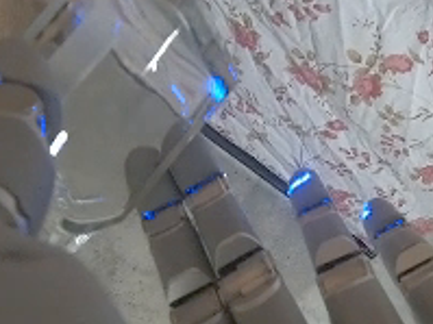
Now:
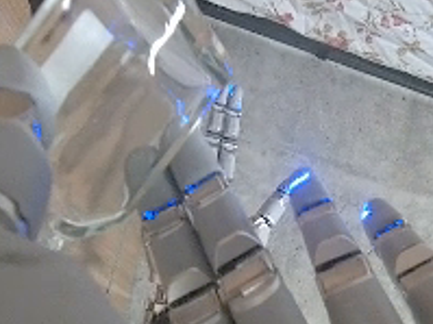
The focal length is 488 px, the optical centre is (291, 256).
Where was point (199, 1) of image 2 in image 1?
hidden
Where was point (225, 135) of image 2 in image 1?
hidden
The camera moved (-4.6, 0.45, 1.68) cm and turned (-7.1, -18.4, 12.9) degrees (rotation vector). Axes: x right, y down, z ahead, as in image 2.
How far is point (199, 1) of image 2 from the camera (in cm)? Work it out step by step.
In image 1: hidden, so can't triangulate
Depth ≈ 94.6 cm
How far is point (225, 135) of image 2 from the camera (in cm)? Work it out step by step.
In image 1: hidden, so can't triangulate
Depth ≈ 51.0 cm
